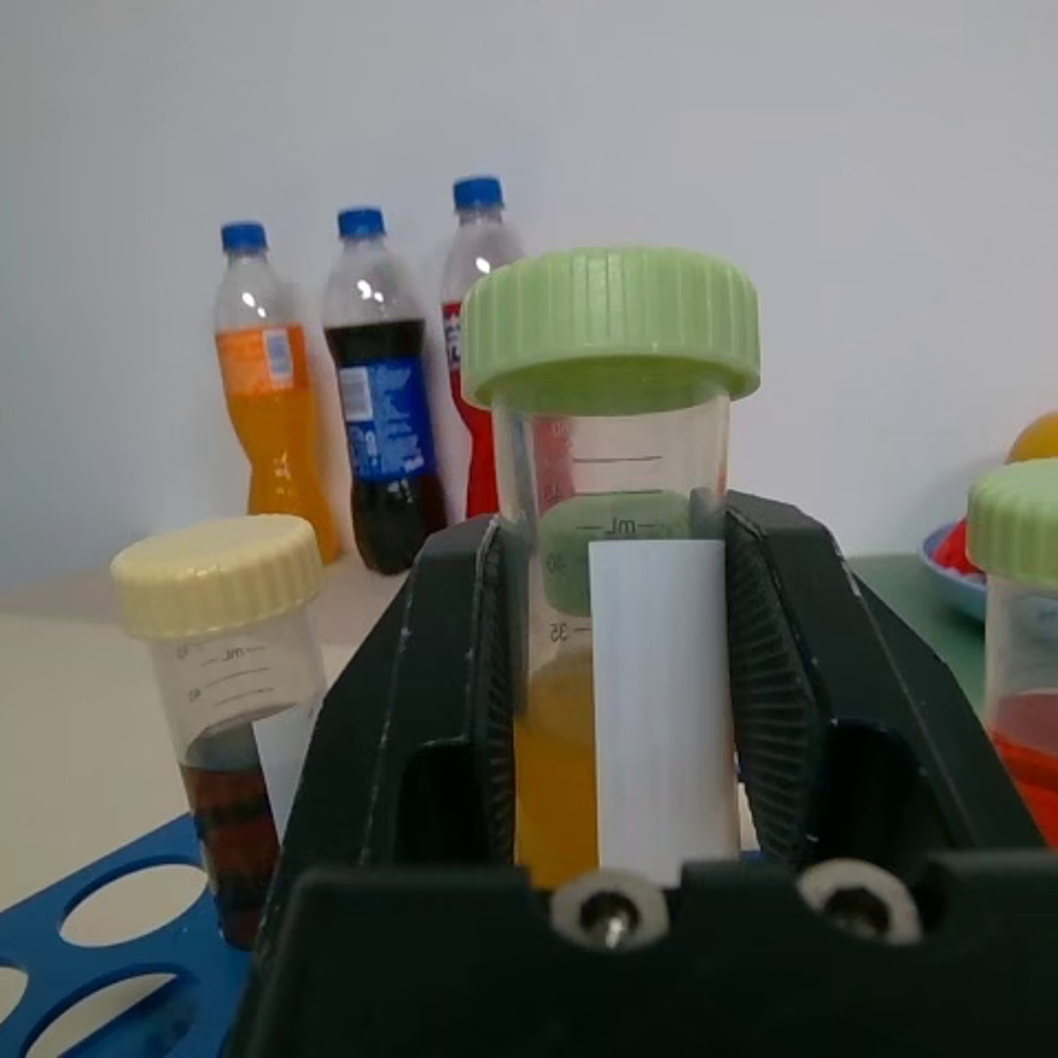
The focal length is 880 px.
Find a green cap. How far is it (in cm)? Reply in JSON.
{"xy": [576, 331], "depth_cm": 8.2}
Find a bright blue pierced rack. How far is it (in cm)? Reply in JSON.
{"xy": [58, 968], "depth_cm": 16.0}
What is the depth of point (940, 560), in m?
0.408
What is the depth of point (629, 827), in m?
0.085
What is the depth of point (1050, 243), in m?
0.464
